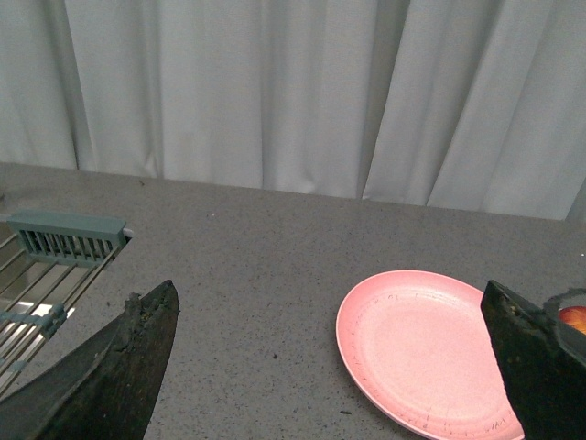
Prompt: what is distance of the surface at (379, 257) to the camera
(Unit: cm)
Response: The distance between the camera and the surface at (379, 257) comes out to 57.5 cm.

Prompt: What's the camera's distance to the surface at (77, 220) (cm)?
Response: The estimated depth of the surface at (77, 220) from the camera is 60.9 cm.

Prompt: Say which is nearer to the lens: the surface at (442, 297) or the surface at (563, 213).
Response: Looking at the surface at (442, 297) and the surface at (563, 213), the camera sits closer to the surface at (442, 297).

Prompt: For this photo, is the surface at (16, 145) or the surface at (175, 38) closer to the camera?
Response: Comparing the surface at (16, 145) and the surface at (175, 38), the smaller distance from the camera belongs to the surface at (175, 38).

